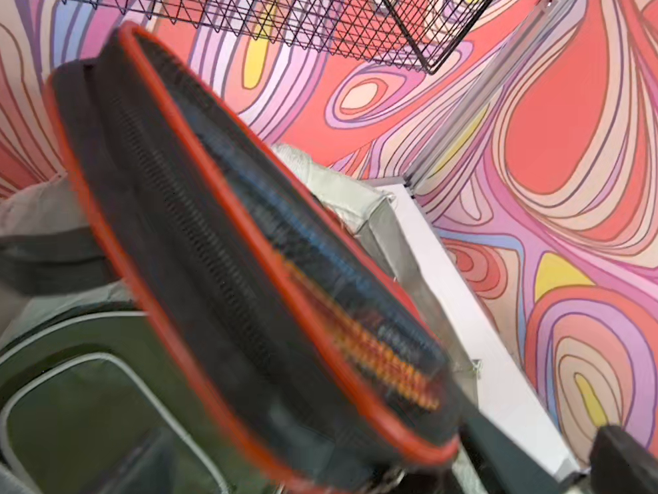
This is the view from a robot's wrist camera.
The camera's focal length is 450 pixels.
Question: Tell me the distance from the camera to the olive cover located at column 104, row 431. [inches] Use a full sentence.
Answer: The camera sees the olive cover located at column 104, row 431 at a depth of 12.5 inches.

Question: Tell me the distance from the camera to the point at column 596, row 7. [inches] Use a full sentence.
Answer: The camera sees the point at column 596, row 7 at a depth of 25.4 inches.

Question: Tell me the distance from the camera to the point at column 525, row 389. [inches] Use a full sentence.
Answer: The camera sees the point at column 525, row 389 at a depth of 29.6 inches.

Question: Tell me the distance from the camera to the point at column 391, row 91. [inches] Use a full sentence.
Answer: The camera sees the point at column 391, row 91 at a depth of 28.6 inches.

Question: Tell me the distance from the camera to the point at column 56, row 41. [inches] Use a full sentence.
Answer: The camera sees the point at column 56, row 41 at a depth of 17.1 inches.

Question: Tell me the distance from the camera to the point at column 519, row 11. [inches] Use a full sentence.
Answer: The camera sees the point at column 519, row 11 at a depth of 27.4 inches.

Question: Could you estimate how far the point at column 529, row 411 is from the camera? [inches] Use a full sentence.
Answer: The scene depth at the point at column 529, row 411 is 28.8 inches.

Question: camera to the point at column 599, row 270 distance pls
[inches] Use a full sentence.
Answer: The range from the camera to the point at column 599, row 270 is 27.8 inches.

